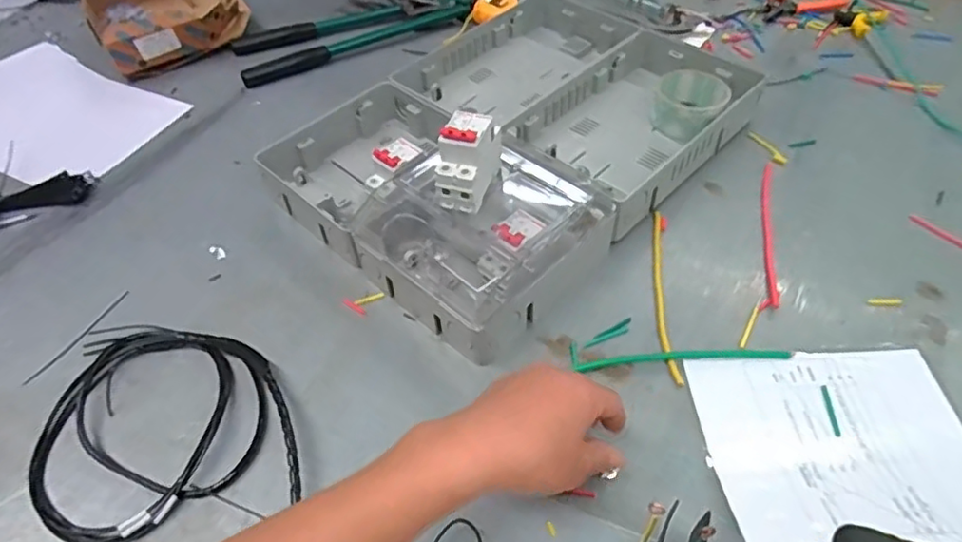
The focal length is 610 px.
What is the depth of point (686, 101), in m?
0.711
